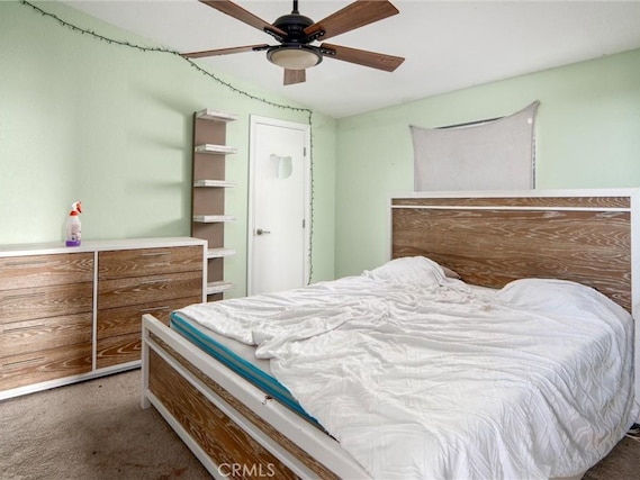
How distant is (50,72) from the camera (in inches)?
114

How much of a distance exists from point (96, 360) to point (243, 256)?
1.60 meters

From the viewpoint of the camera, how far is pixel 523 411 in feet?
4.14

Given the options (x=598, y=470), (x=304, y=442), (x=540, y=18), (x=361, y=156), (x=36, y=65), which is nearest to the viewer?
(x=304, y=442)

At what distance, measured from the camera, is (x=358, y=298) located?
254 cm

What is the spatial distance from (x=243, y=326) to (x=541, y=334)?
1.46 m

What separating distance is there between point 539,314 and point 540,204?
0.97 meters

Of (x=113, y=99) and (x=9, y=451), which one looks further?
(x=113, y=99)

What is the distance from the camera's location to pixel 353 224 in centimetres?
442

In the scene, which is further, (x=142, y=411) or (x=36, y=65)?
(x=36, y=65)

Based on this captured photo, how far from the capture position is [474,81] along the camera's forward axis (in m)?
3.14

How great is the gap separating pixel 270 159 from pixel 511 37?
8.00 feet

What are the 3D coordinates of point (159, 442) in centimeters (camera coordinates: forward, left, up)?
(203, 82, -103)

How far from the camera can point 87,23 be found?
9.97 feet

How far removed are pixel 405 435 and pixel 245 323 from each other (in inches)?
47.4

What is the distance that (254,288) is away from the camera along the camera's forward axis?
4072mm

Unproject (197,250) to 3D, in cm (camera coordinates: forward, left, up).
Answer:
(319, 98, -8)

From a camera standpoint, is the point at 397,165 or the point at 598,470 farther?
the point at 397,165

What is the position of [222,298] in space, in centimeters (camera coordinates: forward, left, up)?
(376, 93, -56)

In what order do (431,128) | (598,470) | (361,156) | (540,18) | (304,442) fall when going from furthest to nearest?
(361,156) > (431,128) > (540,18) > (598,470) > (304,442)

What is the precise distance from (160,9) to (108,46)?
0.62 meters

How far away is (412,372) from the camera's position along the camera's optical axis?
4.67ft

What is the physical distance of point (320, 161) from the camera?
179 inches
